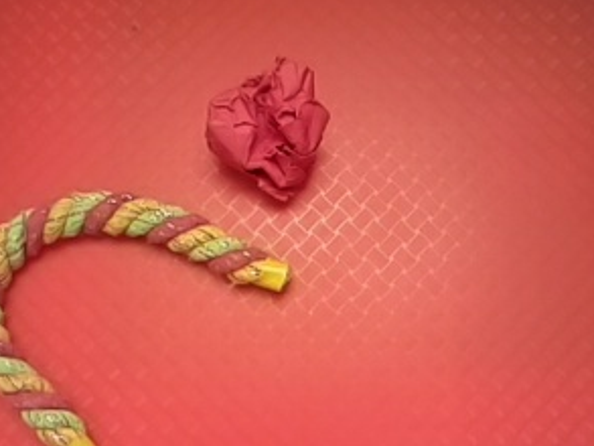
Q1. Guess how far the point at 1,31 is from the lens. Use millimetres. Just the number.
A1. 324

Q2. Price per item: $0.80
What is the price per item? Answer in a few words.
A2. $0.80 per item

Q3. need distance the point at 37,130 to the red wad at 268,128
Use millimetres. Just the number.
A3. 115

Q4. What is the distance between the camera and the red wad at 268,128, in millimetres? Just the number.
A4. 274

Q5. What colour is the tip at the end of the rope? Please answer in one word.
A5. Yellow

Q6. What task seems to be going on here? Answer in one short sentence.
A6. No task is clearly under way; a couple of objects are just lying on a surface.

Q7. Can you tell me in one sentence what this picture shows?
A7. A crumpled ball of red paper and a curved, multicoloured twisted rope with a yellow end lie on a red surface with a woven-looking pattern.

Q8. So how far is the point at 390,161 from the point at 463,390, in millimetres? Just the number.
A8. 105

